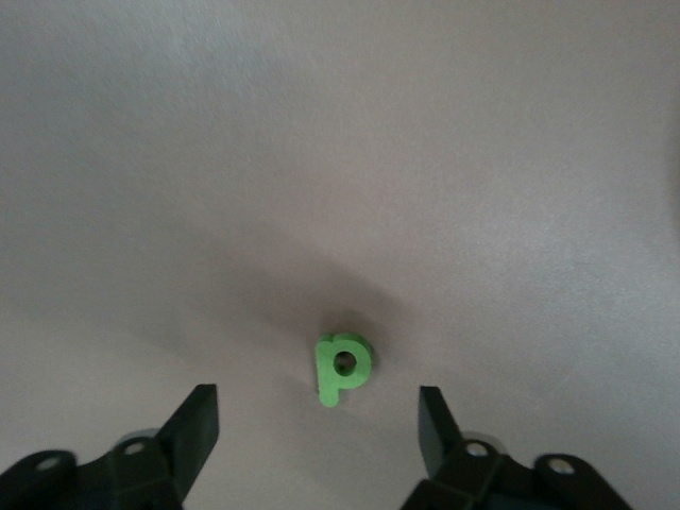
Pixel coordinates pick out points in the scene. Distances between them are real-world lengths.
pixel x=289, y=344 / pixel x=24, y=113 distance: 15 centimetres
farther from camera (pixel x=453, y=67 vs pixel x=446, y=362): pixel x=446, y=362
pixel x=614, y=233 depth (from camera): 17 centimetres
pixel x=659, y=290 depth from viewpoint: 17 centimetres
pixel x=24, y=113 camera distance: 17 centimetres
estimated depth of pixel x=289, y=344: 19 centimetres
depth to pixel x=39, y=102: 17 centimetres
